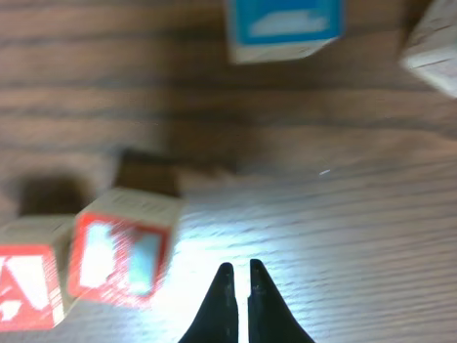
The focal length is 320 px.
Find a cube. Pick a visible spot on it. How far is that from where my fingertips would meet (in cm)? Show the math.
Where the fingertips would meet: pixel (233, 290), depth ~ 9.5 cm
Cube: pixel (12, 265), depth ~ 10.0 cm
Ahead = object depth - fingertip depth = 10.0 - 9.5 = 0.5 cm
Right of the fingertips ~ -7.1 cm
Down from the fingertips ~ -0.6 cm
Total distance = sqrt(ahead**2 + right**2 + down**2) = sqrt(0.5**2 + (-7.1)**2 + (-0.6)**2) = 7.1 cm
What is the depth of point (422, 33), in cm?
11.3
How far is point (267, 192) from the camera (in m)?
0.130
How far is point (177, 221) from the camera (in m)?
0.118
